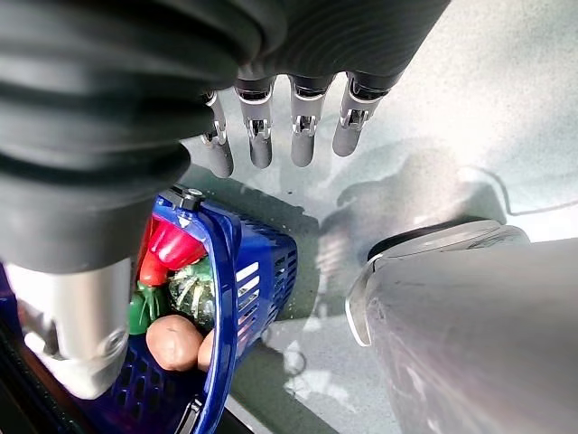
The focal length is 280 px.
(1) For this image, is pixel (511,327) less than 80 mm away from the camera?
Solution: no
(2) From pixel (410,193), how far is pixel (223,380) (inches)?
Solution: Close to 18.4 in.
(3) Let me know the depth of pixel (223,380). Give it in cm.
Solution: I'd say 26.7 cm.
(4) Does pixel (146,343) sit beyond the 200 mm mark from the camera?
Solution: yes
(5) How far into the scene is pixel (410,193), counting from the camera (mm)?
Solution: Close to 547 mm.
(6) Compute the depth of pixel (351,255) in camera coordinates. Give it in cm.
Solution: Maybe 59.1 cm.
